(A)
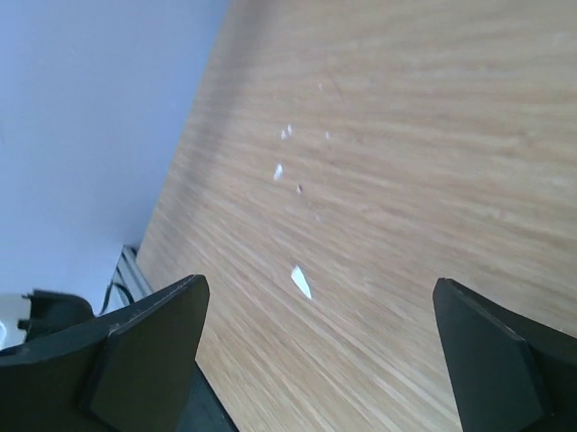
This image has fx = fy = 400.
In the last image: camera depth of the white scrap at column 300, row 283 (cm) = 32.6
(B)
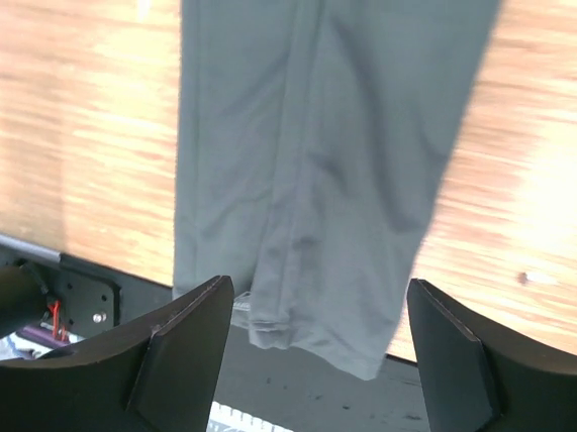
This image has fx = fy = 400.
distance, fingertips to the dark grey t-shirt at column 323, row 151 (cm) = 15.9
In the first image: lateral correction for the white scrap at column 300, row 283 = left
